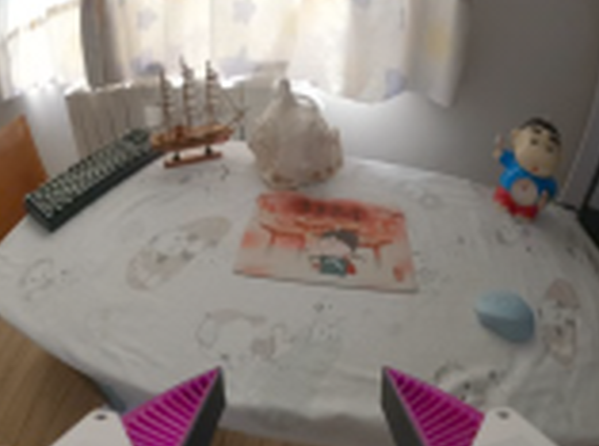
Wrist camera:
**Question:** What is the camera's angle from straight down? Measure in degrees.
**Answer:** 51°

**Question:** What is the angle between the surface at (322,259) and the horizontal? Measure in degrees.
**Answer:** 1°

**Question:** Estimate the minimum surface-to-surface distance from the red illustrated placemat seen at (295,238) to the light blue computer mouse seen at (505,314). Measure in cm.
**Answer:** 9.7 centimetres

